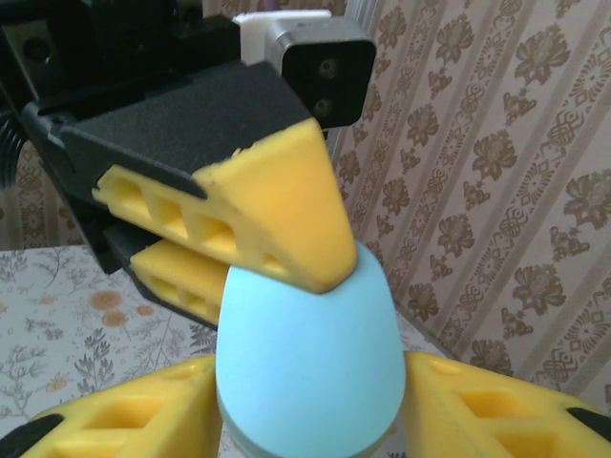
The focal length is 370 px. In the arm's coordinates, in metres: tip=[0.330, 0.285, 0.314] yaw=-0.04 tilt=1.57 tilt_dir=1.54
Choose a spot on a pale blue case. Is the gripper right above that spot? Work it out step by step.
Pale blue case: at (310, 364)
Where the gripper would land: (313, 370)
Gap right in the picture ~ -0.004 m
Gap up in the picture ~ -0.013 m
Picture right, in the arm's axes = (cos(yaw), sin(yaw)) = (cos(-0.04), sin(-0.04)) = (0.999, -0.040)
Picture up, in the arm's axes = (-sin(yaw), cos(yaw)) = (0.040, 0.999)
Move = gap right * picture right + gap up * picture up = -0.004 * (0.999, -0.040) + (-0.013) * (0.040, 0.999) = (-0.005, -0.013) m
Target = tip + move = (0.330, 0.285) + (-0.005, -0.013) = (0.325, 0.272) m
Distance to move = sqrt((-0.005)**2 + (-0.013)**2) = 0.014 m
Lined up (within 0.02 m)? 0.014 < 0.02, so yes
